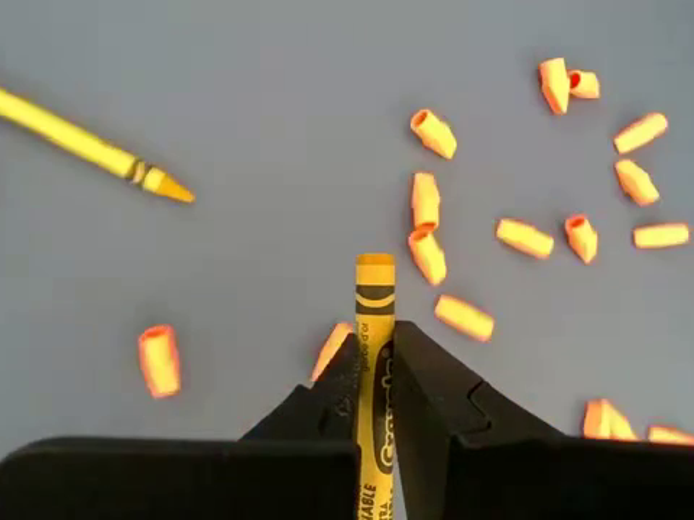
**Question:** What's the spatial distance between the surface at (596, 275) and the surface at (346, 367)? Roughly is fine. Tell me briefly.
**Answer:** I'd say 206 mm.

**Question:** Please tell me the depth of the surface at (596, 275) as seen from the camera. Roughly is fine. Tell me briefly.
**Answer:** 244 mm or so.

**Question:** the surface at (675, 334) vs the surface at (70, 129), which is further away
Tell me briefly.
**Answer:** The surface at (675, 334) is further.

